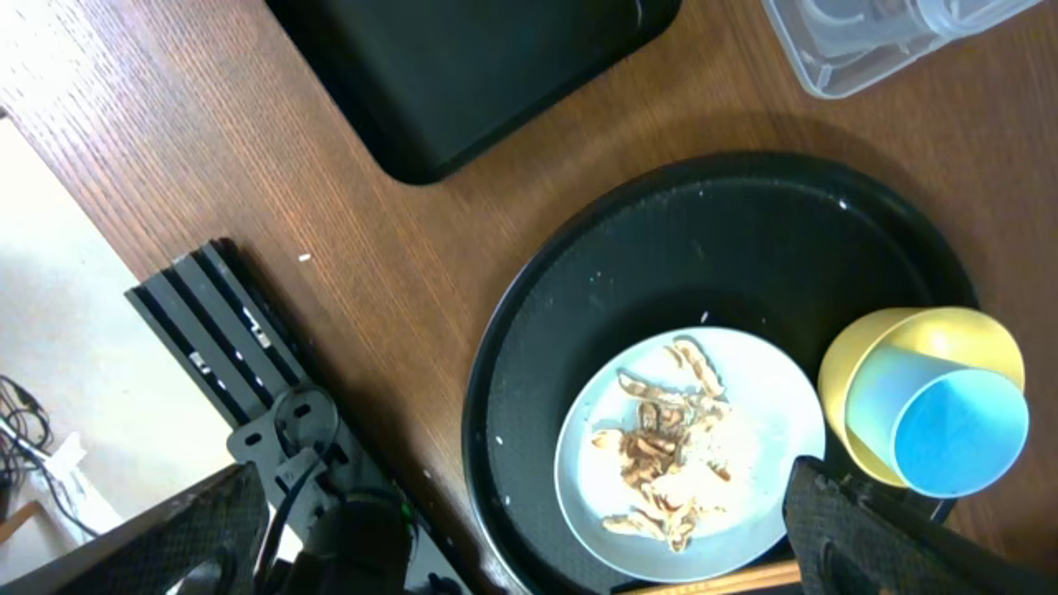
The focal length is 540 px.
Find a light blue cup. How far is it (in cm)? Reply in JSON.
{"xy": [938, 412], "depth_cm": 33.2}
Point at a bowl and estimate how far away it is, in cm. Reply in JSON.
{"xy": [769, 394], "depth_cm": 37.1}
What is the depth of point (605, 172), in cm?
33.7
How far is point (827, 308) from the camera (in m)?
0.366
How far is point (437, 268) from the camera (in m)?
0.339
